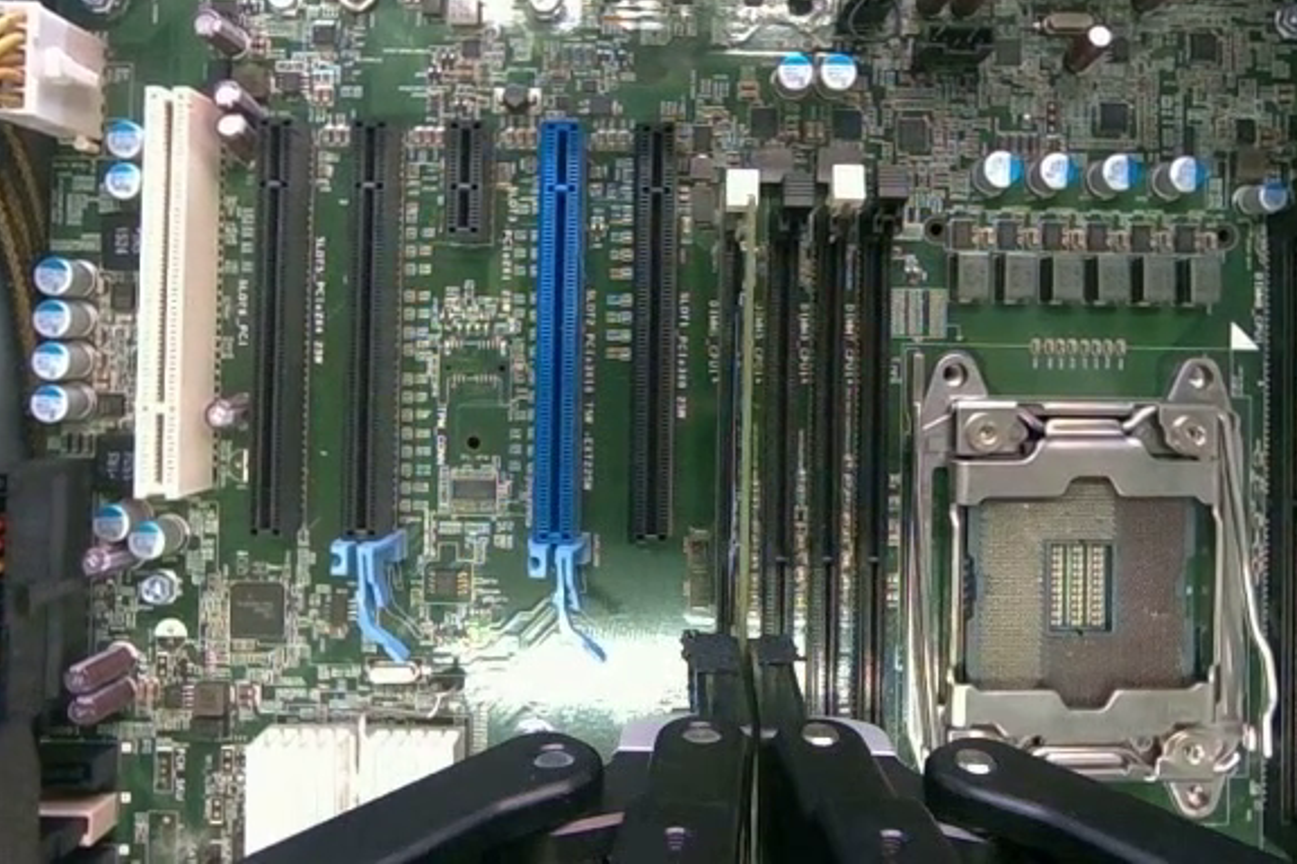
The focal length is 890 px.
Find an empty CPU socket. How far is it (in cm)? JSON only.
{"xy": [1083, 574], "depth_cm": 19.6}
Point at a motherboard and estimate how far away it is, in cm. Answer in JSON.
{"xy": [499, 30], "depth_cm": 19.9}
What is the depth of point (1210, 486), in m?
0.19
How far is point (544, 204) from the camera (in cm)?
19.1
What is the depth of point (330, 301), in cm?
19.7
